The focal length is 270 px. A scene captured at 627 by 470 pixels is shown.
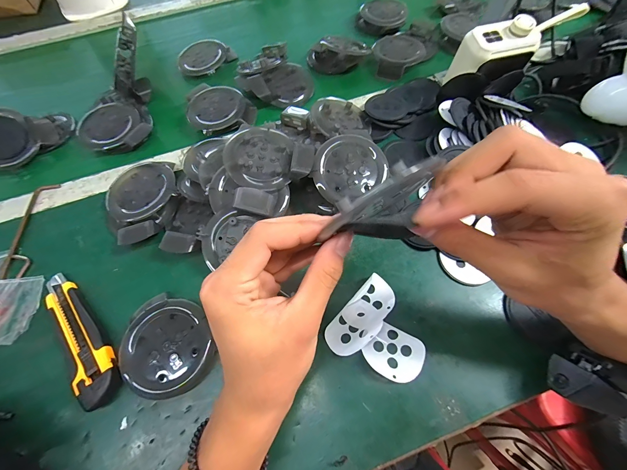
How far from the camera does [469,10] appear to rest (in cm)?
55.2

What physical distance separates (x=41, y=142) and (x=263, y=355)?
1.656 ft

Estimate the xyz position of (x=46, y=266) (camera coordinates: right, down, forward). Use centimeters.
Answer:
(-32.0, 3.8, 32.7)

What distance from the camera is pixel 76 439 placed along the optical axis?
25.0 centimetres

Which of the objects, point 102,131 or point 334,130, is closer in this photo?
point 334,130

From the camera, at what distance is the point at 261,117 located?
440 millimetres

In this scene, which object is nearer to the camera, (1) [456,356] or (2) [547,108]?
(1) [456,356]

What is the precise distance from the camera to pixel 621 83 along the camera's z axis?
349 millimetres

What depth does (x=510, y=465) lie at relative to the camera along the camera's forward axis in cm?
69.1

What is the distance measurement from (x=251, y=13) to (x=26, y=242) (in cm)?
71.0

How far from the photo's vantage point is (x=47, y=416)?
26.0 centimetres

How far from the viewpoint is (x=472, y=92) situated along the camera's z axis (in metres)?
0.381

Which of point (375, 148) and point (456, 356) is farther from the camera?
point (375, 148)

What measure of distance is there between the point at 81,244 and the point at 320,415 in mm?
344

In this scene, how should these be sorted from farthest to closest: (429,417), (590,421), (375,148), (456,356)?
(590,421), (375,148), (456,356), (429,417)

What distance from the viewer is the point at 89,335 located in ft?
0.918

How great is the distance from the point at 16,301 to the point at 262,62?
45.1 centimetres

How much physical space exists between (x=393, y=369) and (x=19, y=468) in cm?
32.7

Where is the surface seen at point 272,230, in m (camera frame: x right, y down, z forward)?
(-0.024, -0.002, 0.159)

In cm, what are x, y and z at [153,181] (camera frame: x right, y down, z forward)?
(-21.0, -7.1, 35.8)

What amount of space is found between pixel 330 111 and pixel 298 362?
33.7 centimetres

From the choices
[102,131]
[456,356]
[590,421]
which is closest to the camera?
[456,356]

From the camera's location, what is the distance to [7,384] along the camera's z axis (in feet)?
0.894
